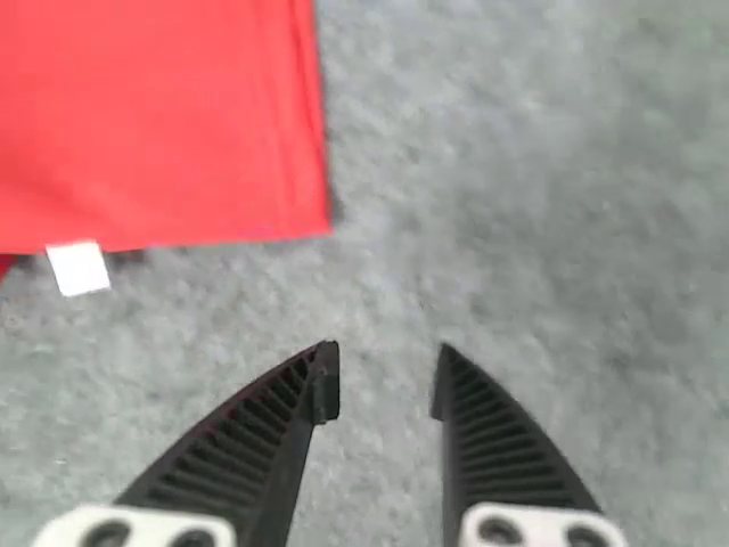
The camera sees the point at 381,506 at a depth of 8.3 inches.
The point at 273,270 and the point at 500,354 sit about 3.7 inches from each other.
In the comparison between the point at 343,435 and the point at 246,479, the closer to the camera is the point at 246,479.
